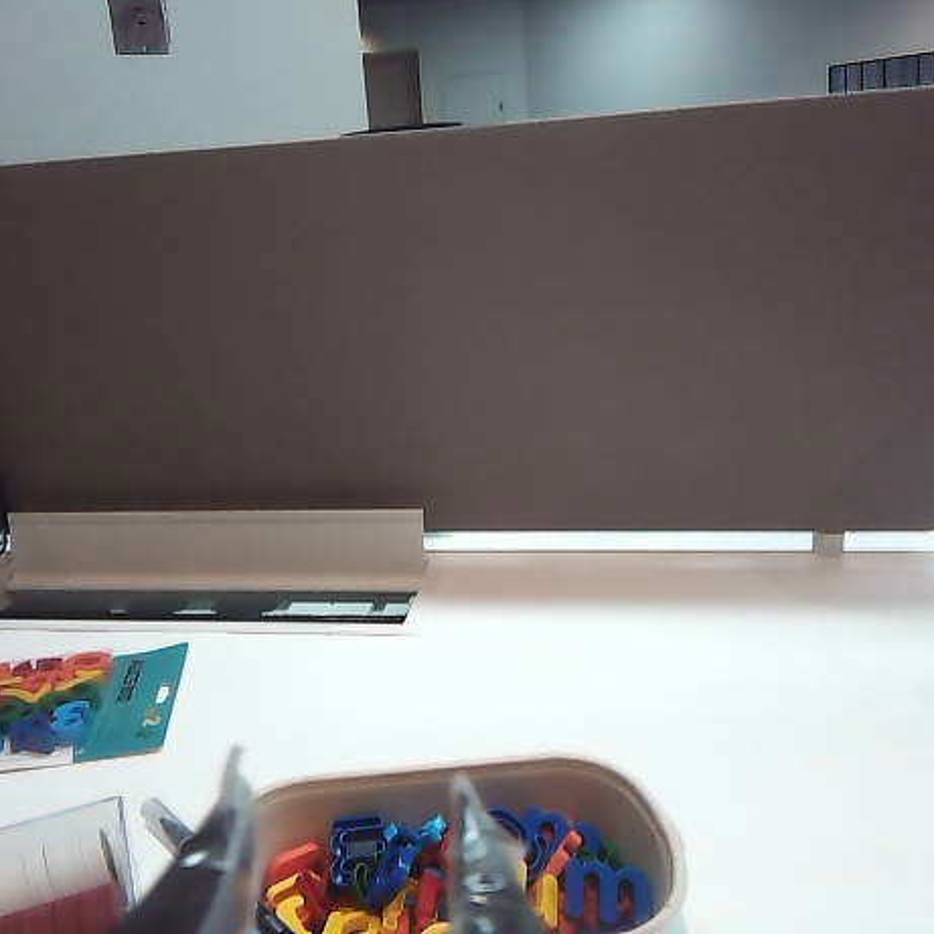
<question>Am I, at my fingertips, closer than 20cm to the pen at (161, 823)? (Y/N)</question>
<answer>N</answer>
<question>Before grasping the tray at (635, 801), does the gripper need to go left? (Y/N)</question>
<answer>N</answer>
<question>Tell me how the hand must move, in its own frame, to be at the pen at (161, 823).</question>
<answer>left: 10.8cm, down: 25.3cm and forward: 18.1cm</answer>
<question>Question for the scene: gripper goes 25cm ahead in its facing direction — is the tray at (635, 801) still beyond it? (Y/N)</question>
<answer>N</answer>
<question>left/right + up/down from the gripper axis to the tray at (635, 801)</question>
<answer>right: 9.0cm and down: 25.1cm</answer>
